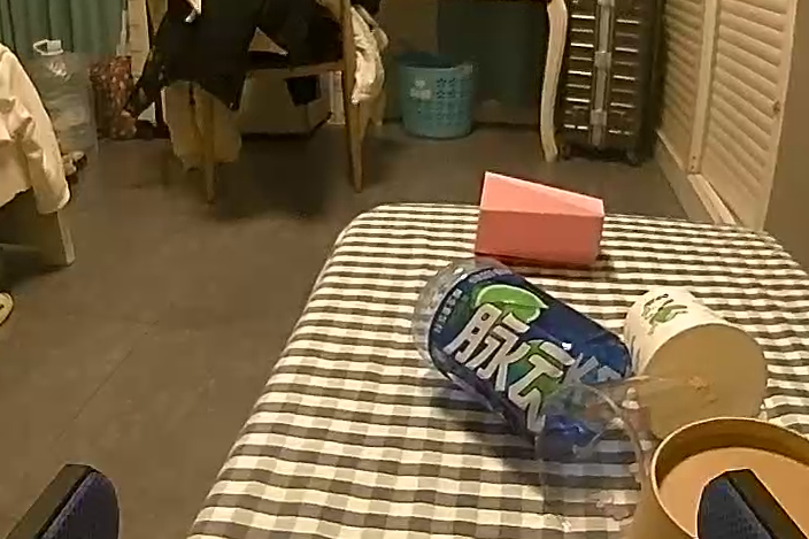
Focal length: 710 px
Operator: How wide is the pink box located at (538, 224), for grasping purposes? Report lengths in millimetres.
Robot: 58 millimetres
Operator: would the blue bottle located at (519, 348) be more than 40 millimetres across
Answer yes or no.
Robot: yes
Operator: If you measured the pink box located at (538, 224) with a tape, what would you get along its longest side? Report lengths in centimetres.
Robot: 9.5 centimetres
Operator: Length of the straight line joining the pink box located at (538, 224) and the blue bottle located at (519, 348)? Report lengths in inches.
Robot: 8.2 inches
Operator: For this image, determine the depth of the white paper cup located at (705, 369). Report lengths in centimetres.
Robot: 32.5 centimetres
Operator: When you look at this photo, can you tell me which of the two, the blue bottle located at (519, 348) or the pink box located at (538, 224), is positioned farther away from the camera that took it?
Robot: the pink box
